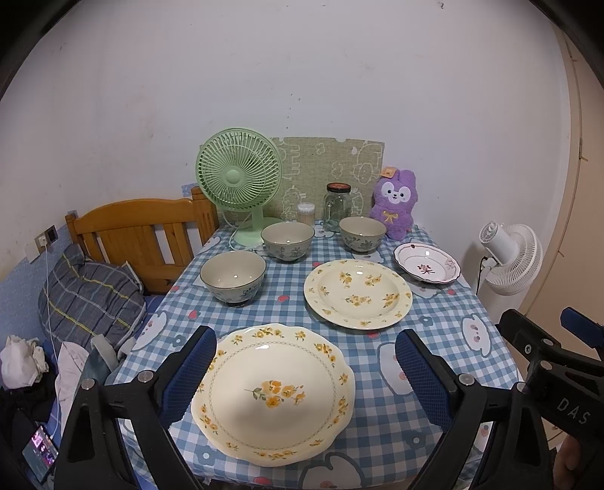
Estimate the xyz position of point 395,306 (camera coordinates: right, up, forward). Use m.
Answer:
(0.161, -0.077, 0.384)

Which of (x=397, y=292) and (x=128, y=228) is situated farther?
(x=128, y=228)

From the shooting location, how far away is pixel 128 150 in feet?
2.017

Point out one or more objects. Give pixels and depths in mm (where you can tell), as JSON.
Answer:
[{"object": "glass jar", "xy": [337, 207]}, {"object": "small toothpick holder", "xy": [306, 213], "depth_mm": 686}, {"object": "round yellow-flowered plate", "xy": [358, 292], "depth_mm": 455}, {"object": "green desk fan", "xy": [240, 181], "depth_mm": 490}, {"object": "purple plush toy", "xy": [395, 205], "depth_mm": 625}, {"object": "red motif", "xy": [427, 267], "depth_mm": 528}]

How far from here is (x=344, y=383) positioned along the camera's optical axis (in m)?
0.267

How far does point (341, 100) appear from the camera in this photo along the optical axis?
1.833 ft

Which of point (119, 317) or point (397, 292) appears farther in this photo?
point (119, 317)

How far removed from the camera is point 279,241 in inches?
22.97

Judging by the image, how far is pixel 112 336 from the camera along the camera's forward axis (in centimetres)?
61.5

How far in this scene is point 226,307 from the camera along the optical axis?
42.6 cm

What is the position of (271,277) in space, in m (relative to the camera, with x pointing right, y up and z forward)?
(-0.073, -0.032, 0.512)

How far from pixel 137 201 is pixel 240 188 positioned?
54.4 cm

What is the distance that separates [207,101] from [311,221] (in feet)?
1.732

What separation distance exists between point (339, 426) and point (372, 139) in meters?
0.719

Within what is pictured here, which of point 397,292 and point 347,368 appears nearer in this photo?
point 347,368

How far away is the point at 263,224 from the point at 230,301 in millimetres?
335

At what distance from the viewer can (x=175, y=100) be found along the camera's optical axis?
1.764 feet

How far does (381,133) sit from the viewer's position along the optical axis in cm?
60.7
